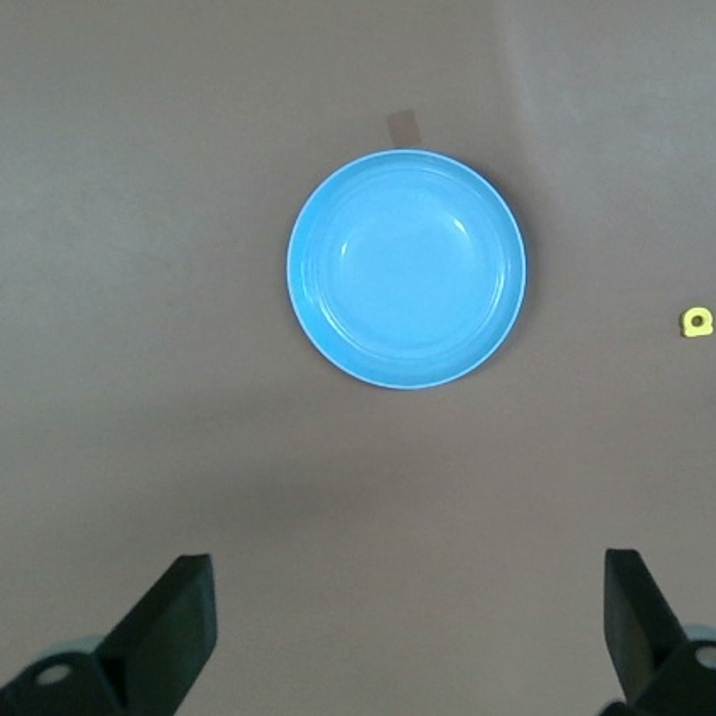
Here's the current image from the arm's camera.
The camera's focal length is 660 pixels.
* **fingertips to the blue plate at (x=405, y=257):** 0.41 metres.
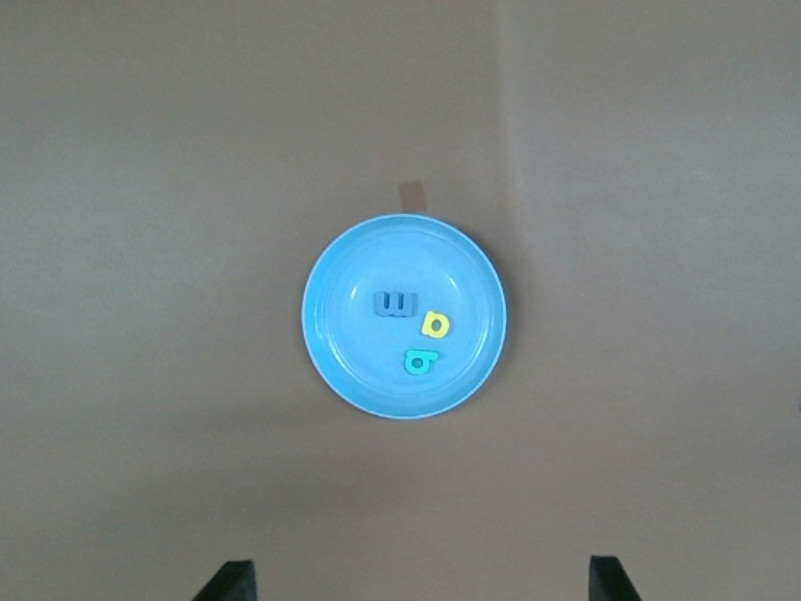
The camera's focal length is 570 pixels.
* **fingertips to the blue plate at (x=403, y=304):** 0.41 metres.
